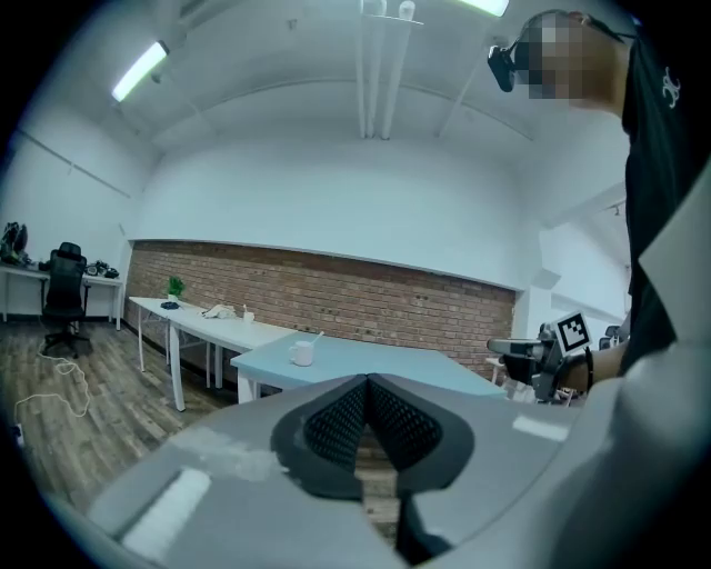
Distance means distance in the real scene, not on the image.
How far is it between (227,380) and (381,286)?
65.49 inches

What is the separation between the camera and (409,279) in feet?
4.374

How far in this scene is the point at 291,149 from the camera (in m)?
1.245

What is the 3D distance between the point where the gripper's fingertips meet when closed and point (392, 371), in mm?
747

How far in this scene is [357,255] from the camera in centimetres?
121.2

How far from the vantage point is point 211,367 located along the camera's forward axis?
118.7cm

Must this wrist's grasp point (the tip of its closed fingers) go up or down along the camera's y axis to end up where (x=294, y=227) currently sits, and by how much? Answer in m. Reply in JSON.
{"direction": "up", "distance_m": 0.544}

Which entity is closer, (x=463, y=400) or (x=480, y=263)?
(x=463, y=400)

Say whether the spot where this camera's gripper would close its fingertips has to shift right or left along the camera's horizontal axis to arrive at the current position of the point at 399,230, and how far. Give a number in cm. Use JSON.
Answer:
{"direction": "right", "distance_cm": 29.2}

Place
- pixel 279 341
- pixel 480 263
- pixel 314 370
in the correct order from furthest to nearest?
pixel 480 263, pixel 279 341, pixel 314 370

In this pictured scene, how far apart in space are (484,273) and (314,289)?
1420mm

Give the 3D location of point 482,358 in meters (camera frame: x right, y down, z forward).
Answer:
(1.135, 0.631, 1.296)

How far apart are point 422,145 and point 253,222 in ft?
5.645

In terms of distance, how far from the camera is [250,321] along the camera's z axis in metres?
1.149

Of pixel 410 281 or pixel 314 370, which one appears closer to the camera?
pixel 314 370

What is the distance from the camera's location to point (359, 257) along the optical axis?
48.33 inches

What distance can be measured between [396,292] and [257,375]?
3.545 feet

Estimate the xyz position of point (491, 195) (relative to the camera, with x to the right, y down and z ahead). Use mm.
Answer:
(1286, -936, 1267)

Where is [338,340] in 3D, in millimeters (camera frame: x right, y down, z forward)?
(-162, 372, 1206)

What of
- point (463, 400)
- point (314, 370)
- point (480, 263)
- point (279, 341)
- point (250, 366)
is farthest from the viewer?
point (480, 263)

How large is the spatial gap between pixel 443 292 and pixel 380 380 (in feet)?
4.631

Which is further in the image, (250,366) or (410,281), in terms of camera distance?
(410,281)

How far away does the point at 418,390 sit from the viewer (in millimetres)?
82

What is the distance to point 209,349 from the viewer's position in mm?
1155

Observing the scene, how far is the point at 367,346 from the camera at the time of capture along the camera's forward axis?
1181mm

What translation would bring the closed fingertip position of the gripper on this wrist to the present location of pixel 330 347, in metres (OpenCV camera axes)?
(-0.193, 0.303, 0.902)

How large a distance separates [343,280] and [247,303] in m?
0.865
